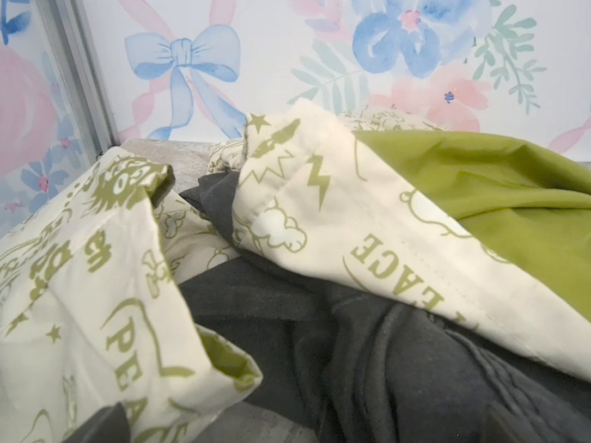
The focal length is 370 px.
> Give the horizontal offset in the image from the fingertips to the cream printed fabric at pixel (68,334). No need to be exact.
Left: 9 centimetres
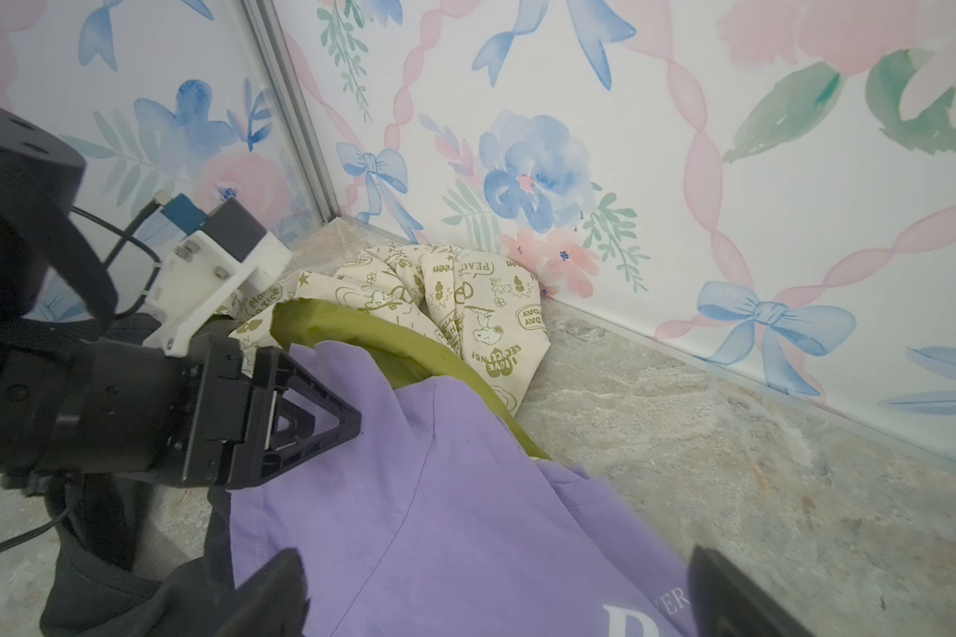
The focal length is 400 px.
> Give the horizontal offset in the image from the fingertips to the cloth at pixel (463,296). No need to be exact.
Left: 4 centimetres
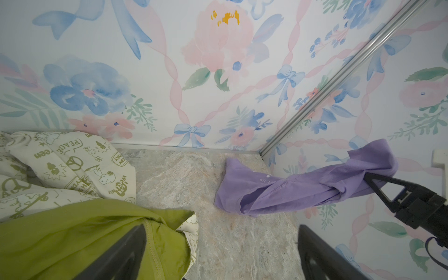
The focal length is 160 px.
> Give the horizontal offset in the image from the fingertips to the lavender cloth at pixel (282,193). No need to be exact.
Right: 17 centimetres
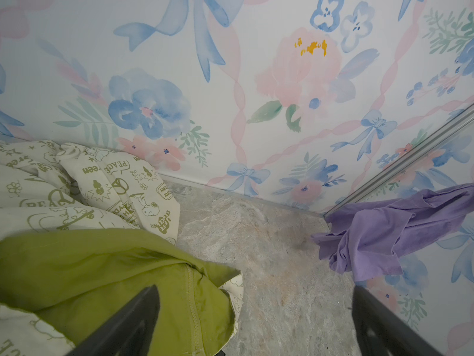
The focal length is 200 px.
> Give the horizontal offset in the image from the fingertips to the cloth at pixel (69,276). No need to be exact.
Left: 20 centimetres
